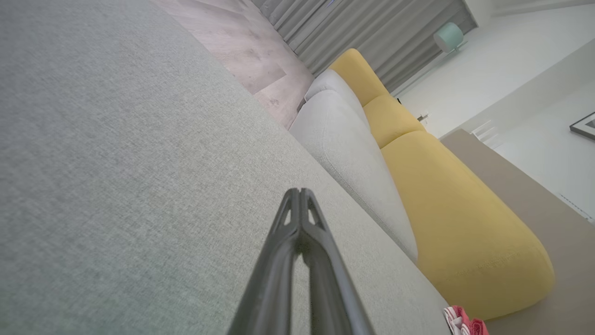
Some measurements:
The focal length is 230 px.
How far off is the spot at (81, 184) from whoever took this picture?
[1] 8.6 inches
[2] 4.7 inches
2
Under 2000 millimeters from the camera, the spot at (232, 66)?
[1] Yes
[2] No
1
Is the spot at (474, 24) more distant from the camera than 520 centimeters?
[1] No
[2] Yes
1
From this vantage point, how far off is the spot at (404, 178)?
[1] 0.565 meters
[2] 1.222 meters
2
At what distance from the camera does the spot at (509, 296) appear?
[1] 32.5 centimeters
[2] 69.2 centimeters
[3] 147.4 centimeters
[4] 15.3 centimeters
2
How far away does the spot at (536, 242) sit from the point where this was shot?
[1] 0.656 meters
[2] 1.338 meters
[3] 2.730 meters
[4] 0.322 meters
1
